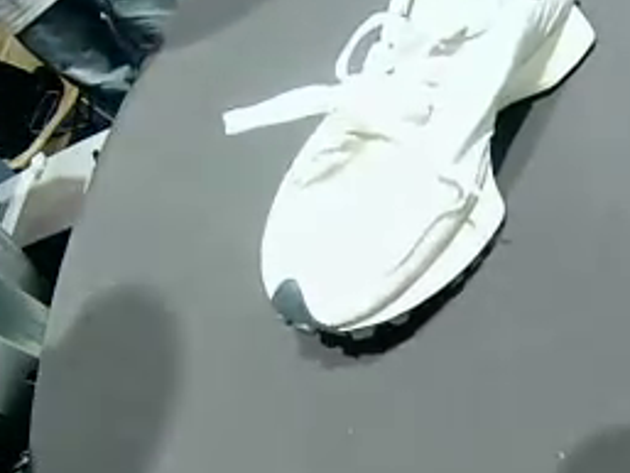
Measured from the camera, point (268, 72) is 16.4 in away.
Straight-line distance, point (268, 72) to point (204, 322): 8.5 in.
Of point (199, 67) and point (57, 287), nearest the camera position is point (57, 287).
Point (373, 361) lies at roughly 9.8 in from the camera.
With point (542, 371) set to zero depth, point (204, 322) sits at 3.6 in.
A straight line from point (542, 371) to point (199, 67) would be 15.8 in long.
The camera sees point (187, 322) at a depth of 12.1 in.
